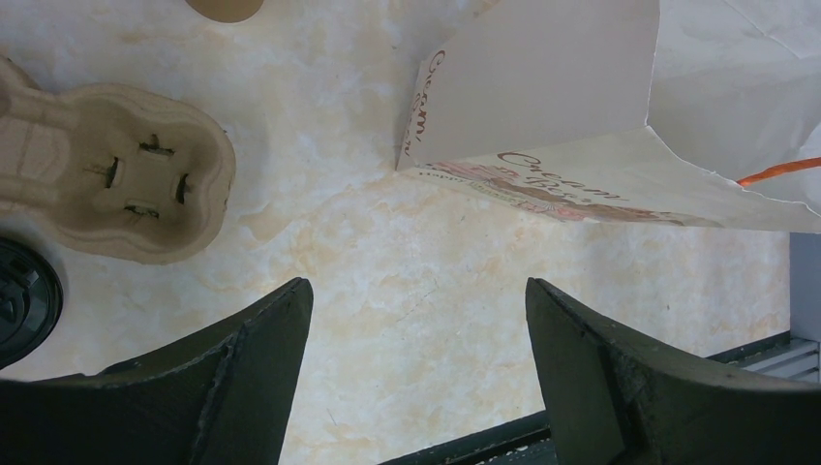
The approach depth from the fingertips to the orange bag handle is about 0.12 meters.
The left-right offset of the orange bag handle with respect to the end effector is 0.24 meters right.
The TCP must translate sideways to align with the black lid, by 0.26 meters left.
